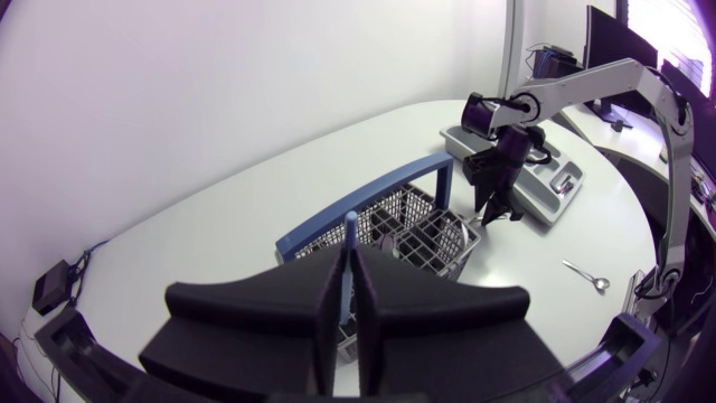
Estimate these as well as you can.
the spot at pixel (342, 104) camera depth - 29.5 inches
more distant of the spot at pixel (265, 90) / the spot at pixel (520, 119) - the spot at pixel (265, 90)
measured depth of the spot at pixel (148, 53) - 14.5 inches
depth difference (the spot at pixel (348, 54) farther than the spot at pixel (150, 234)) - 6.7 inches
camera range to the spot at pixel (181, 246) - 18.1 inches
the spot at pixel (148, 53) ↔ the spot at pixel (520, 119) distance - 28.2 inches
